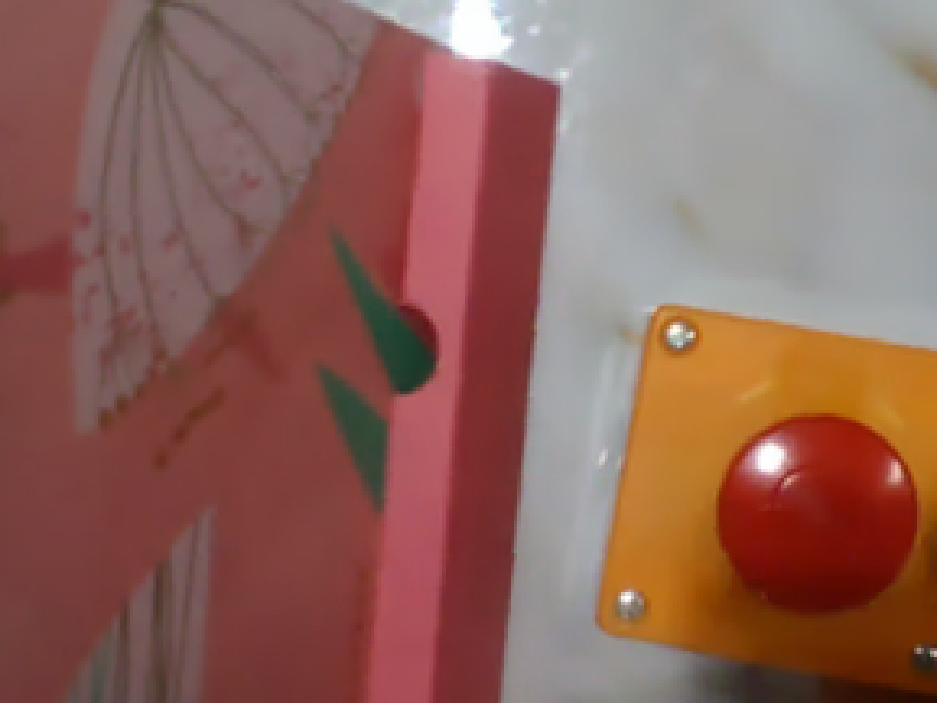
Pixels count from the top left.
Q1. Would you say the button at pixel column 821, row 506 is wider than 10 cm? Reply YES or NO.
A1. NO.

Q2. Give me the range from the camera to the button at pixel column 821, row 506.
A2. 0.357 m.

